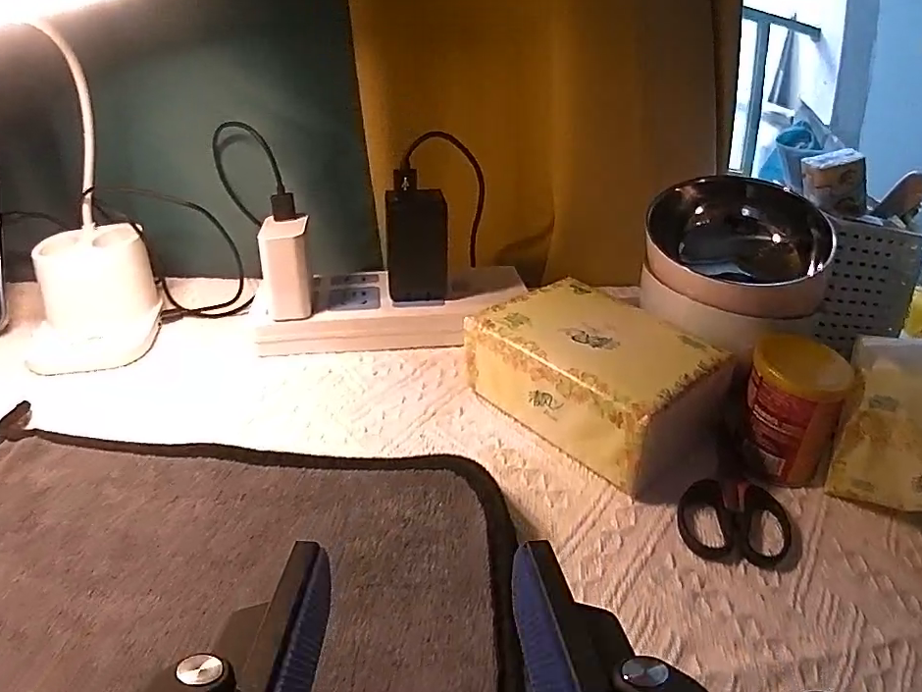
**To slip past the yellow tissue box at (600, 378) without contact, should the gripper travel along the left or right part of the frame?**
left

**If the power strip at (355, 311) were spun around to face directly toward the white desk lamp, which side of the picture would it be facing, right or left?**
left

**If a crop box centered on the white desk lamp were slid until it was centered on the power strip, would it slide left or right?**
right

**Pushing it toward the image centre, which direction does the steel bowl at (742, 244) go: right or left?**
left

